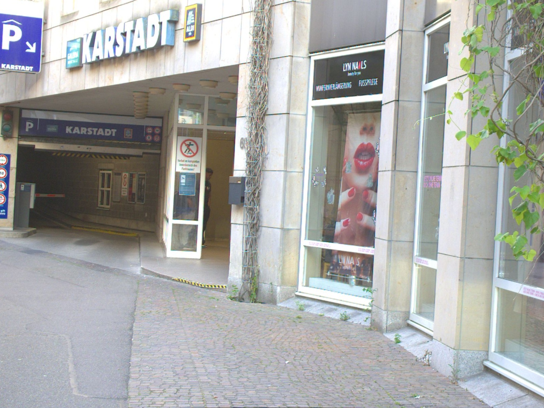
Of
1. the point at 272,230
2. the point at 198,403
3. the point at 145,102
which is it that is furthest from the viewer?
the point at 145,102

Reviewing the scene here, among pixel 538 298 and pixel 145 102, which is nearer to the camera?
pixel 538 298

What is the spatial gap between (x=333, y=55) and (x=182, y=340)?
4.90 metres

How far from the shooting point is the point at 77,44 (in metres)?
23.3

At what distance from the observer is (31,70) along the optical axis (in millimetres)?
24591

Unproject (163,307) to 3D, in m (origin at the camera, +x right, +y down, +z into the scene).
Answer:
(-1.35, 1.28, 14.50)

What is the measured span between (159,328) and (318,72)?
451cm

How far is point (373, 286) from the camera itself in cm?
1431

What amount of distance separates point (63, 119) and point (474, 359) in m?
21.3

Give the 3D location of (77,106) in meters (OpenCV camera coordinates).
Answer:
(-4.68, -2.32, 27.96)

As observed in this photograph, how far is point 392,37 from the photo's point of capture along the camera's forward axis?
13.4 meters

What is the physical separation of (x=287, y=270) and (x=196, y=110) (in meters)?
7.41

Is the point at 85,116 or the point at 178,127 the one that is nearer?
the point at 178,127

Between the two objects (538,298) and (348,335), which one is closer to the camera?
(538,298)

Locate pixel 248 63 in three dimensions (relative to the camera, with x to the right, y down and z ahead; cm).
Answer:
(-33, -197, 1642)

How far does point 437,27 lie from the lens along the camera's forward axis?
40.1 ft

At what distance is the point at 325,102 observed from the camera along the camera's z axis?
15.0 meters

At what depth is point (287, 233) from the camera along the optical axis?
15.2 m

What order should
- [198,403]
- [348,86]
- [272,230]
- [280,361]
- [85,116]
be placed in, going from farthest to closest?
[85,116], [272,230], [348,86], [280,361], [198,403]

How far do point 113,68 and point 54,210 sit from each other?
1920cm

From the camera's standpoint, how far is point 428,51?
40.6ft

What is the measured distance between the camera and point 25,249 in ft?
80.6

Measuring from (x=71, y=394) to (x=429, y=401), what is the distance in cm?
264
